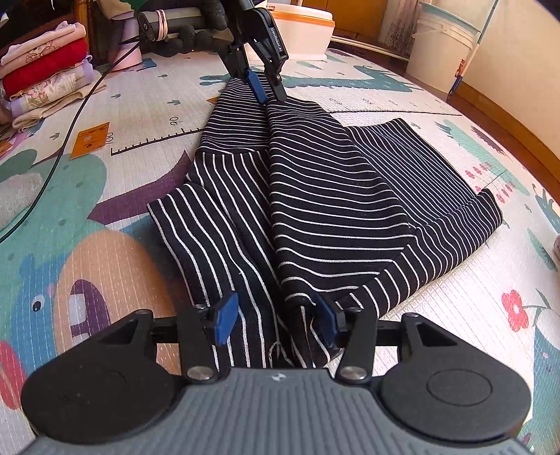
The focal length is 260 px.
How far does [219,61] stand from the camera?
59.0 cm

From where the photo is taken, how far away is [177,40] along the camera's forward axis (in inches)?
9.02

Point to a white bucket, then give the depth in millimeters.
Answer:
[441,44], 820 millimeters

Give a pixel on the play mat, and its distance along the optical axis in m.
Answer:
(104, 224), 0.202 m

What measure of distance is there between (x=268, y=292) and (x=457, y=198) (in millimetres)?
297

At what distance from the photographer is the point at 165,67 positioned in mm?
536

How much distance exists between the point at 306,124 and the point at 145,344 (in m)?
0.303

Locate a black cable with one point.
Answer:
[70,129]

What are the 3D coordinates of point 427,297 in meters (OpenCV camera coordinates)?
(0.134, 0.055, 0.198)

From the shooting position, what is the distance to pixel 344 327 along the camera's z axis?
0.087 m

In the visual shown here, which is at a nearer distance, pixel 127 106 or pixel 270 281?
pixel 270 281

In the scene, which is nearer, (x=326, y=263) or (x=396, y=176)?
(x=326, y=263)

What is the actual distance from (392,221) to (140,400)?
0.227 metres

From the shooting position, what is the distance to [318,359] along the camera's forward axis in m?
0.142

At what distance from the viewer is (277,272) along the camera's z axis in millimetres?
178

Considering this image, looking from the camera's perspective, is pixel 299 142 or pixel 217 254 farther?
pixel 299 142

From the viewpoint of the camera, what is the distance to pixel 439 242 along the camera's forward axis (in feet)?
0.715

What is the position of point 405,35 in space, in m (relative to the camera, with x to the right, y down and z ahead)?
(0.794, -1.233, 1.099)

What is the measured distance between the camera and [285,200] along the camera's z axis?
0.214 meters

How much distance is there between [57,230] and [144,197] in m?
0.100
